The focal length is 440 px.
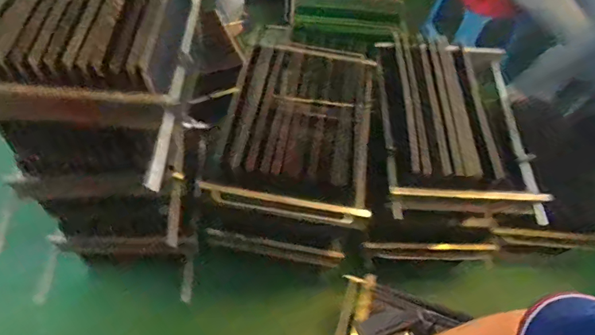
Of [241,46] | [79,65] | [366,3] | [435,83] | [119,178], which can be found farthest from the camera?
[366,3]

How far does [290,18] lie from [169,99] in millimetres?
1211

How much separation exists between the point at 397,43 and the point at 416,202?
46.7 centimetres

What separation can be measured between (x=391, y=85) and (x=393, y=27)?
83.0cm

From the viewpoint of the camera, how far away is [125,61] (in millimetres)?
753

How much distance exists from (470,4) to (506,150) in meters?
0.844

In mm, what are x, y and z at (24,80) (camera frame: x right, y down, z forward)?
(-484, -156, 773)

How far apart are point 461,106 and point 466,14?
100.8 centimetres

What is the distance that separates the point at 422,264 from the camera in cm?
155.4

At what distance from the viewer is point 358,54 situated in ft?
4.652

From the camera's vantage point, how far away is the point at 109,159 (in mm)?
1033

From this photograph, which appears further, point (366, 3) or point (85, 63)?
point (366, 3)

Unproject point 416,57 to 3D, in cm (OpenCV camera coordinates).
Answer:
(35.2, -32.6, 128.7)

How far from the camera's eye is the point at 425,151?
1.112 metres

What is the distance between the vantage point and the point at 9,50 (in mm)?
757

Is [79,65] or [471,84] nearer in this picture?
[79,65]

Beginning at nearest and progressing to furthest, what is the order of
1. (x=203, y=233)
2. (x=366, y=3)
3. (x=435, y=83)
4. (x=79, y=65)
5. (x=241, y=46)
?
1. (x=79, y=65)
2. (x=435, y=83)
3. (x=203, y=233)
4. (x=241, y=46)
5. (x=366, y=3)

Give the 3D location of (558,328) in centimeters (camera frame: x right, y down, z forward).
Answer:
(21.6, 13.3, 36.7)

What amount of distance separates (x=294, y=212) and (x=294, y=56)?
18.48 inches

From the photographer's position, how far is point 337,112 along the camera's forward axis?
3.638ft

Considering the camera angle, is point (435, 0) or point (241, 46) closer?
point (241, 46)

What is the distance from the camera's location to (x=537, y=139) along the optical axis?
1.359 metres

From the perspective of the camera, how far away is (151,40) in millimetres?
785
